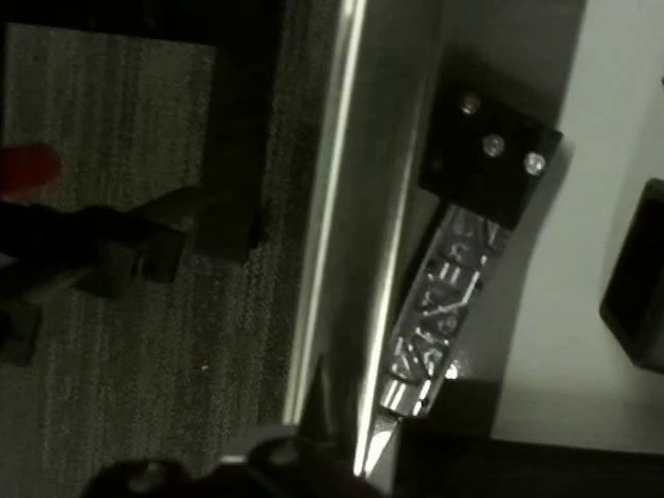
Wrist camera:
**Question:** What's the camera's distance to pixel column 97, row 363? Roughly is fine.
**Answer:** 1136 millimeters

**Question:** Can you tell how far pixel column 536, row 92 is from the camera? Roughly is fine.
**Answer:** 214 millimeters

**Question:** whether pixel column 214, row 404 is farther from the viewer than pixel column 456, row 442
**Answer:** Yes

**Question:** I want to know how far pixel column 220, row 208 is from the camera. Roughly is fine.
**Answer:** 1027 millimeters

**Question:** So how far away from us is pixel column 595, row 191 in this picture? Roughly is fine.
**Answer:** 219 millimeters

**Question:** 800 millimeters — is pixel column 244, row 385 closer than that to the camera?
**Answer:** No

